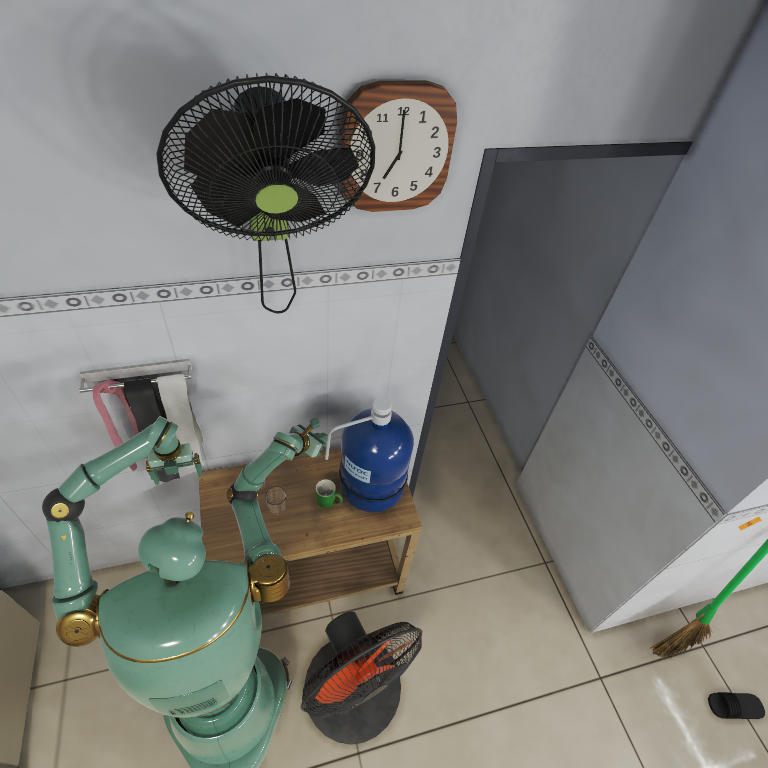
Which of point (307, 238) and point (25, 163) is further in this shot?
point (307, 238)

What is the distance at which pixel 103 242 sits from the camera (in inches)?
54.19

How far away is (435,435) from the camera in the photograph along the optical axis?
129.61 inches

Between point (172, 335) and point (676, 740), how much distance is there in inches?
104.48

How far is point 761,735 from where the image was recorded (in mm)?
2328

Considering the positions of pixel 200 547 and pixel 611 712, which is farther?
pixel 611 712

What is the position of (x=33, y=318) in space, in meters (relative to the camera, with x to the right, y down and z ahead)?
(-0.985, -0.184, 1.479)

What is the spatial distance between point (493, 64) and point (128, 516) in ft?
7.20

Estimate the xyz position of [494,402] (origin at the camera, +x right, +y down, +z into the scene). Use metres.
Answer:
(0.715, 0.120, 3.406)

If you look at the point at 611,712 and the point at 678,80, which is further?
the point at 611,712

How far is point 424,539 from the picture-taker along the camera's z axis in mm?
2817

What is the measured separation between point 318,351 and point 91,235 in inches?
30.60

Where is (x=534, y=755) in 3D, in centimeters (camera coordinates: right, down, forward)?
(63.1, 155.8, 220.6)

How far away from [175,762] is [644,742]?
1.96 m

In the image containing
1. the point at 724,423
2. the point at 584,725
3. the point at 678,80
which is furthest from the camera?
the point at 584,725

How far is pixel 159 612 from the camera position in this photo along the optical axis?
129.5 cm

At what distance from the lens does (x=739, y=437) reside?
63.41 inches

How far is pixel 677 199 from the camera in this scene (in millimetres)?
1711

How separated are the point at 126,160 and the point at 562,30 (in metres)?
1.10

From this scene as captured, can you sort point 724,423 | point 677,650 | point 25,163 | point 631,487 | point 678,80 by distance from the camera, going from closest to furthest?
point 25,163 → point 678,80 → point 724,423 → point 631,487 → point 677,650

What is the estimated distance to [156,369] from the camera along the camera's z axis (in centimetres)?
171.4

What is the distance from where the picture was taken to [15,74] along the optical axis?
107.0 cm

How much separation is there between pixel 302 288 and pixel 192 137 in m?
0.70
